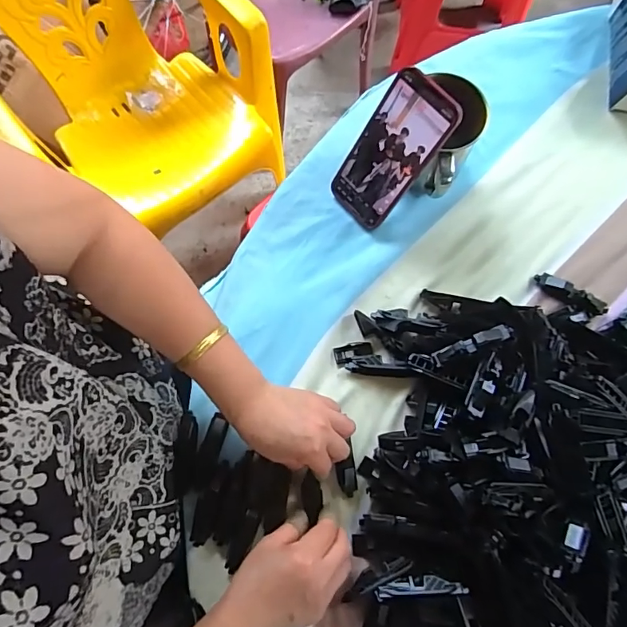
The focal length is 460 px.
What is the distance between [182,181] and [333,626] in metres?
0.934

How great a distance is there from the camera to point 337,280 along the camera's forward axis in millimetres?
521

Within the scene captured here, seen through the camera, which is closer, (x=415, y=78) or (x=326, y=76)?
(x=415, y=78)

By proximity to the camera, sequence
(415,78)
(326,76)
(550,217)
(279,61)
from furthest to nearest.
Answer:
(326,76) → (279,61) → (550,217) → (415,78)

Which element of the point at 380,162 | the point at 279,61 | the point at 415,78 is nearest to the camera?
the point at 415,78

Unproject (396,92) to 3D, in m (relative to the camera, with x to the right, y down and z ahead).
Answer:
(0.082, -0.221, 0.460)

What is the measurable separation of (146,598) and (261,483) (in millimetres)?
134

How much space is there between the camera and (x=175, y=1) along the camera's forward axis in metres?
1.507

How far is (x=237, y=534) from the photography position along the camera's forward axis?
1.482 ft

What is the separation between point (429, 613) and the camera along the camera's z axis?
1.327 feet

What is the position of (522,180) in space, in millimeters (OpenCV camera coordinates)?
(256, -163, 566)

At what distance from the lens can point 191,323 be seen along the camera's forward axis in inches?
15.34

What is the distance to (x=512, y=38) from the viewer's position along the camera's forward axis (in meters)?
0.627

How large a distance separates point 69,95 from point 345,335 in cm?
102.1

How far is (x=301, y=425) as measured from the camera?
41.0 centimetres

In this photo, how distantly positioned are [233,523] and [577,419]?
13.17 inches

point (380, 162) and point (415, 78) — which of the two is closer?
point (415, 78)

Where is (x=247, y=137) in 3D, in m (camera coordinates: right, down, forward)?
(-0.153, -0.410, 1.077)

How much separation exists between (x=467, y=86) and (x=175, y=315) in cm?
38.4

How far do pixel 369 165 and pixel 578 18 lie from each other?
400 mm

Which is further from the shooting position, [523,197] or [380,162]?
[523,197]

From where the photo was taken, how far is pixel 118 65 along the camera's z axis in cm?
113.6

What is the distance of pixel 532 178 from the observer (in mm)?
567
